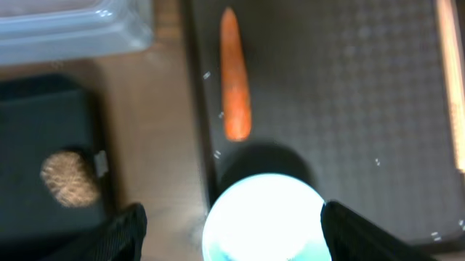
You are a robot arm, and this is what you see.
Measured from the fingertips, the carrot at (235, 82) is 6.3 in away.
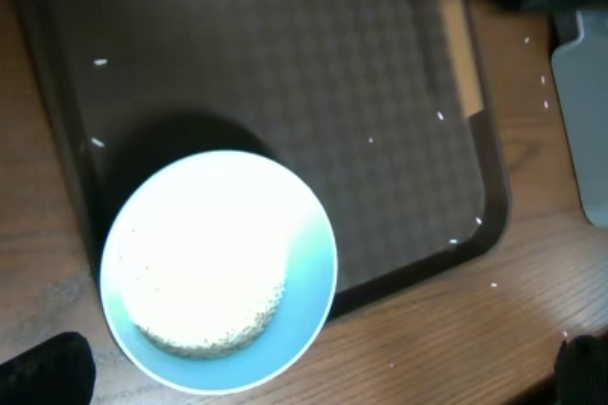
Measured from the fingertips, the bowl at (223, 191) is 7.3 in away.
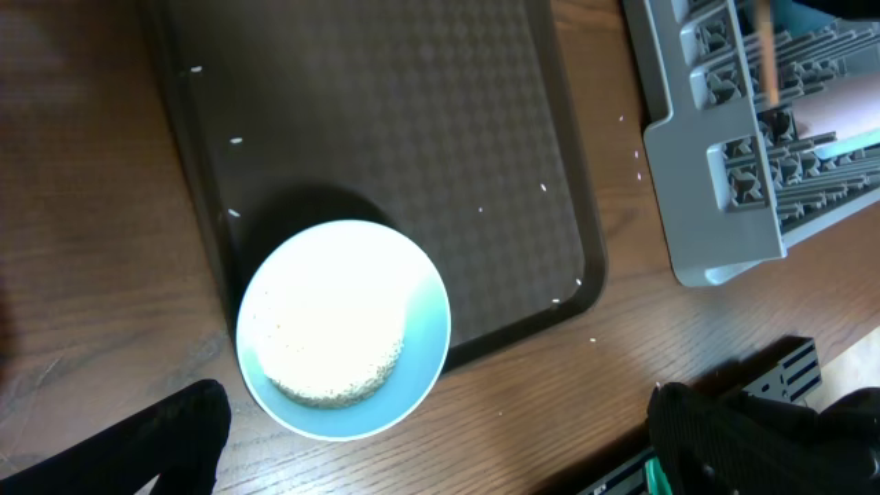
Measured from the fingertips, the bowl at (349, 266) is 7.5 in away.
